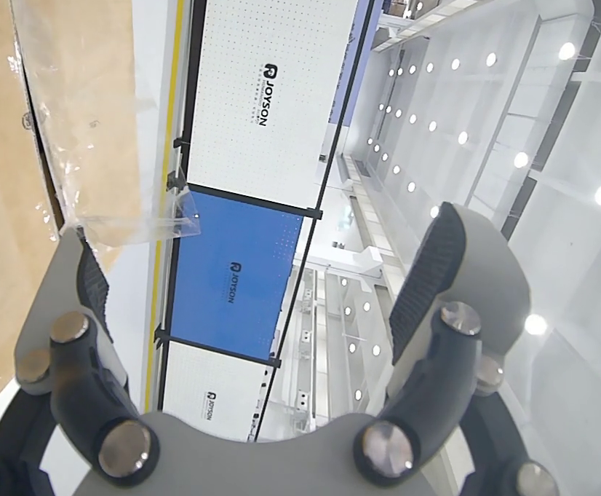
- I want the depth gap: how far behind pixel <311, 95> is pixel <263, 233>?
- 48 centimeters
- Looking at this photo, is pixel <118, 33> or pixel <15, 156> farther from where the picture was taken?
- pixel <118, 33>
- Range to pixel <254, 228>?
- 274 centimeters
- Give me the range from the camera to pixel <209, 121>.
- 239 centimeters
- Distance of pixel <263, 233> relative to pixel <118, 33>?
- 252 centimeters
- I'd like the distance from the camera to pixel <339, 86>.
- 224 centimeters
